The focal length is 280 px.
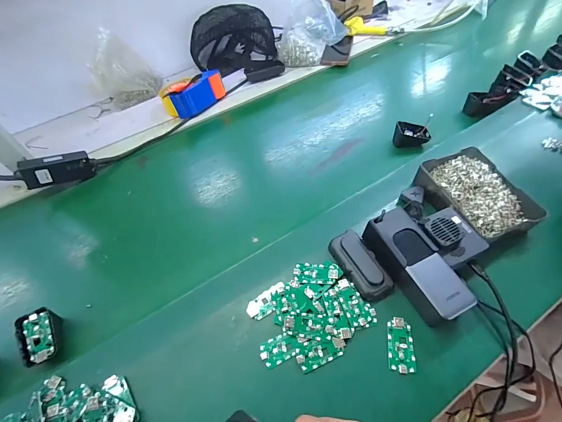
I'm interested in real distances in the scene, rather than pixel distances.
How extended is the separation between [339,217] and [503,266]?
0.33 meters

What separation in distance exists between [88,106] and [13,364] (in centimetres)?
65.8

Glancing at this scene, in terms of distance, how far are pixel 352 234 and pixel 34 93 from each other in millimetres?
731

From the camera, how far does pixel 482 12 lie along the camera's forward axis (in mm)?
890

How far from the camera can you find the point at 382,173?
21.08 inches

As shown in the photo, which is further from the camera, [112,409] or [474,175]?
[474,175]

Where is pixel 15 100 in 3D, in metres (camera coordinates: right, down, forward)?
(-0.534, -0.222, 0.573)

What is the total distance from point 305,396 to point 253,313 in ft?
0.39

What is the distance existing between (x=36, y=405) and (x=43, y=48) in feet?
2.33

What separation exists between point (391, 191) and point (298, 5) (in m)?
0.59

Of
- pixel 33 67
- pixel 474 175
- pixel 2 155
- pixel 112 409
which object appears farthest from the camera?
pixel 33 67

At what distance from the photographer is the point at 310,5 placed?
0.76 meters

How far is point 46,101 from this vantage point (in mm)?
648

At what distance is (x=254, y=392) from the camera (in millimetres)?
347

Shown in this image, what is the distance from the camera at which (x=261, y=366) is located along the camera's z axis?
0.36m

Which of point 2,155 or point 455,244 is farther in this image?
point 2,155

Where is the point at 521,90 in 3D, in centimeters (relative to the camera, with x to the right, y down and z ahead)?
(54.4, -27.3, 64.5)

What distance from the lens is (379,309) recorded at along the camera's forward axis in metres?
0.39

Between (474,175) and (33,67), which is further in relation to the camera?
(33,67)

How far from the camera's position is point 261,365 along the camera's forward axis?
0.36m

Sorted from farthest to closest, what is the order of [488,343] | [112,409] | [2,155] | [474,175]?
[2,155], [474,175], [488,343], [112,409]

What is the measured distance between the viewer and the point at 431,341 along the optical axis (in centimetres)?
36.7

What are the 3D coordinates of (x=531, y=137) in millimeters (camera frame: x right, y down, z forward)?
(513, -150, 582)
